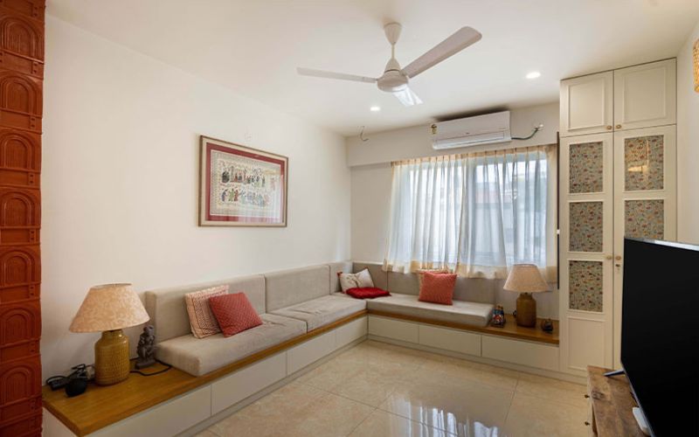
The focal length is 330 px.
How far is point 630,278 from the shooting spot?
1.75 metres

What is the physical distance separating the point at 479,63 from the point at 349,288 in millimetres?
3157

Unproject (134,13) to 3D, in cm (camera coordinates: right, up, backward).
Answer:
(-141, 135, -221)

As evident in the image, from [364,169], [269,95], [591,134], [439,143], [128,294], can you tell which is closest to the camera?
[128,294]

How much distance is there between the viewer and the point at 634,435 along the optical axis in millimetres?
1440

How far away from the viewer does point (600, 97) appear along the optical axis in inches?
118

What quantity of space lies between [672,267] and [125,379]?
121 inches

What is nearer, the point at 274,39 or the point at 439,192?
the point at 274,39

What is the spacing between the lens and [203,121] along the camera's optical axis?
10.6 ft

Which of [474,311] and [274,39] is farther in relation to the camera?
[474,311]

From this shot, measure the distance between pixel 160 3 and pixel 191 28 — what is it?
28 cm

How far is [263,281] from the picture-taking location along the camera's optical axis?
3.65 meters

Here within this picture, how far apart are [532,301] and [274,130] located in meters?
3.51

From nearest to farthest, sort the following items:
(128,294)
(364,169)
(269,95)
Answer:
(128,294) → (269,95) → (364,169)

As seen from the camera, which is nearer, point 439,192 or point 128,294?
point 128,294

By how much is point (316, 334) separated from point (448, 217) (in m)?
2.34

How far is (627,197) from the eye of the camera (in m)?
2.90

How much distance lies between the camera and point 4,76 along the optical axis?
6.24 feet

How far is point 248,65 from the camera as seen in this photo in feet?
9.57

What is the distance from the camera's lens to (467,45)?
196 centimetres

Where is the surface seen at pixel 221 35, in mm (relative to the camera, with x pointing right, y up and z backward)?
(-940, 1344, -2457)

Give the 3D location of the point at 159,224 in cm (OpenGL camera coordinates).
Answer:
(-163, -5, -287)

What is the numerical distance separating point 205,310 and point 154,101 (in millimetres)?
1829
